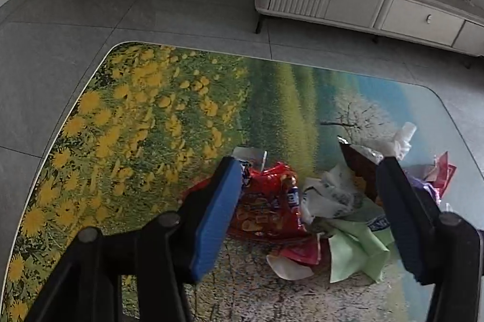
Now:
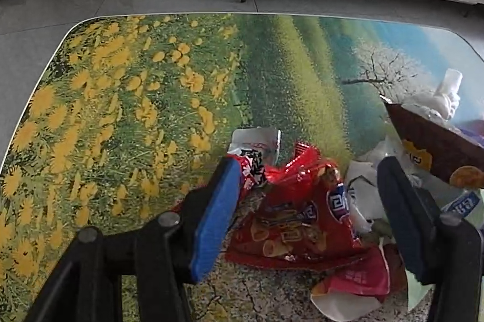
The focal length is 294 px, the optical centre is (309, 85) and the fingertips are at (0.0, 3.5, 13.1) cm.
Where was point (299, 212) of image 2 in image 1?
[268, 202]
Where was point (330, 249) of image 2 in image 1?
[283, 229]
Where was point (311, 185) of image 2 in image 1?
[277, 184]
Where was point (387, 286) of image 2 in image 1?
[317, 259]
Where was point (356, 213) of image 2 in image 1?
[304, 208]
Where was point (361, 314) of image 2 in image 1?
[299, 277]
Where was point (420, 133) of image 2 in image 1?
[360, 166]
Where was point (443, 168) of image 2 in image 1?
[372, 192]
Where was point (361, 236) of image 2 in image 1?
[305, 224]
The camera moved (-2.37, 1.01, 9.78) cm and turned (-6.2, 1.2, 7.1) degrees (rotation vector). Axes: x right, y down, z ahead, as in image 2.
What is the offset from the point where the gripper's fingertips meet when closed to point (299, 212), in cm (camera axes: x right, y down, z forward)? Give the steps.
Same point in image 1: (268, 202)
Lens distortion: too large to triangulate
Depth by eye: about 14.6 cm
Right of the camera: about -0.6 cm
Down from the camera: about 6.8 cm
From the fingertips = (right, down, depth) - fingertips = (-0.6, 6.8, 14.6) - (0.0, 3.5, 13.1) = (-0.6, 3.3, 1.5) cm
Is that point where the fingertips would close? no
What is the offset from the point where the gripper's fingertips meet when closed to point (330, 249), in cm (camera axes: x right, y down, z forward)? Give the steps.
Same point in image 1: (283, 229)
Lens distortion: noticeable, but triangulation still works here
Corrected for the turn = (283, 229) rotated by (6.2, -1.2, -7.1) degrees = (293, 194)
Disparity in y = 194 - 249 = -55 px
Pixels from centre = 194 - 85 = 109 px
Depth = (focal length * move down - pixels from centre * move ahead) / disparity = (294 * 1.01 - 109 * 9.78) / (-55) = (296.94 - 1066.02) / (-55) = -769.08 / (-55) = 14.0 cm
Right of the camera: about 1.1 cm
Down from the camera: about 8.9 cm
From the fingertips = (right, down, depth) - fingertips = (1.1, 8.9, 14.0) - (0.0, 3.5, 13.1) = (1.1, 5.4, 0.9) cm
Is that point where the fingertips would close? no
